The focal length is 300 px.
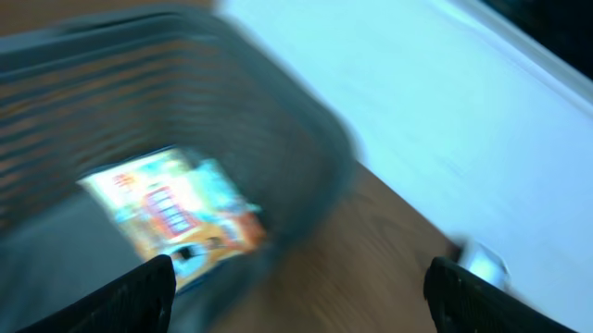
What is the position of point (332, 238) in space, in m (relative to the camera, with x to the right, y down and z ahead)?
(0.064, 0.137, 0.578)

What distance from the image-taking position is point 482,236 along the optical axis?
62.8cm

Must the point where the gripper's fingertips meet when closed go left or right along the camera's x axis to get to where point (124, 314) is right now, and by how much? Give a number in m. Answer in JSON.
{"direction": "left", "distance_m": 0.043}

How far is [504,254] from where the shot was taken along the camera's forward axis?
0.621 m

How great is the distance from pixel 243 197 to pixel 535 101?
48.2 centimetres

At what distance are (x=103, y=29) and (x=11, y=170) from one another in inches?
7.44

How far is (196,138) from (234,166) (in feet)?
0.282

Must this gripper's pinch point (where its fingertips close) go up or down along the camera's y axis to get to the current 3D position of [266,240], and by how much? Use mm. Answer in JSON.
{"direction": "down", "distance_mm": 83}

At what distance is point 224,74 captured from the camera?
395 mm

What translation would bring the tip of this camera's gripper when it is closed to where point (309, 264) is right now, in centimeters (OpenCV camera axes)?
(2.1, 13.9, 44.0)

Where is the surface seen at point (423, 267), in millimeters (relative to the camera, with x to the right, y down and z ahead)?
(256, 206, 612)

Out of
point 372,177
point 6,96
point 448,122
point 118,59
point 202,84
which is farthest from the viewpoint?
point 372,177

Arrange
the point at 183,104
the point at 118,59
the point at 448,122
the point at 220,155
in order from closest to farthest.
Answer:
the point at 118,59, the point at 183,104, the point at 220,155, the point at 448,122

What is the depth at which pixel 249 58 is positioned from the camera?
0.361 metres

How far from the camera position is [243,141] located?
44.6 centimetres

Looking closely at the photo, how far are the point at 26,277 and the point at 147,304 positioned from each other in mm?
418

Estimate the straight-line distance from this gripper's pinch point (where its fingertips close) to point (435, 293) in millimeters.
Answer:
42

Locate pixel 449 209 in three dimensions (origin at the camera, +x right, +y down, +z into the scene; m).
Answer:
(0.322, 0.091, 0.638)

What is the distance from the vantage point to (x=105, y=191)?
1.364 feet

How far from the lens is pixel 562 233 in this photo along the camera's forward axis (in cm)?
53.1

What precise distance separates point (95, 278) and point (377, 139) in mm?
549

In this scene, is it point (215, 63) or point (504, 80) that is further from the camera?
point (504, 80)

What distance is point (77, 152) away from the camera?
383 millimetres

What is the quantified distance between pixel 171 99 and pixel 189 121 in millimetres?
50

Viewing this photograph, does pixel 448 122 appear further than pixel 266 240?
Yes

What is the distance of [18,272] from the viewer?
367 millimetres

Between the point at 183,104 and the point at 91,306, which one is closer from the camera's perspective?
the point at 91,306
